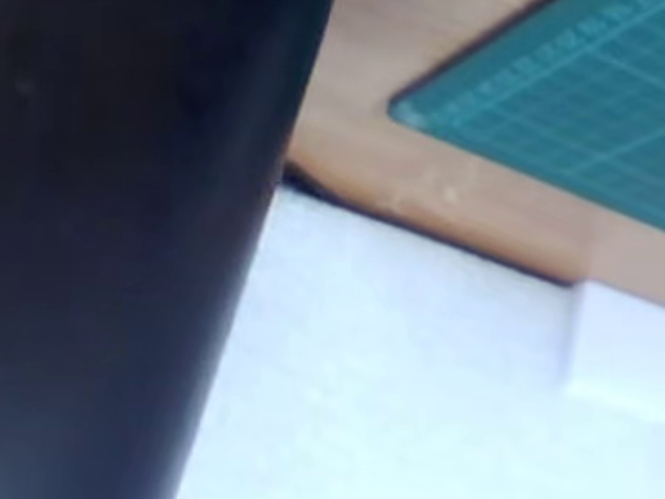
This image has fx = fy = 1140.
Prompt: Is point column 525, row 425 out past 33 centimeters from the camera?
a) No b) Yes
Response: b) Yes

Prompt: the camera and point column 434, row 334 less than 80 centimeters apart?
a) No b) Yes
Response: b) Yes

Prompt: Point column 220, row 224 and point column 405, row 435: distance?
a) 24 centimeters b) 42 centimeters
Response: b) 42 centimeters

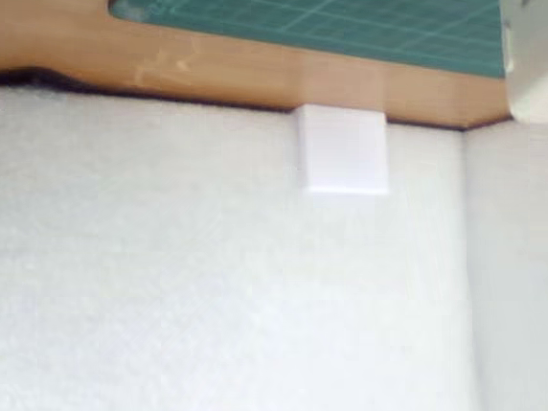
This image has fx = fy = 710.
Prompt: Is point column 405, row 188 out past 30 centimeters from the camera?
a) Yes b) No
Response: a) Yes

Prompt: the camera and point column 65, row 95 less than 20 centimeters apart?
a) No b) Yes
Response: a) No

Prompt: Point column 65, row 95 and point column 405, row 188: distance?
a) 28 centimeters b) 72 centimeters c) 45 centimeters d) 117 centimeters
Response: a) 28 centimeters

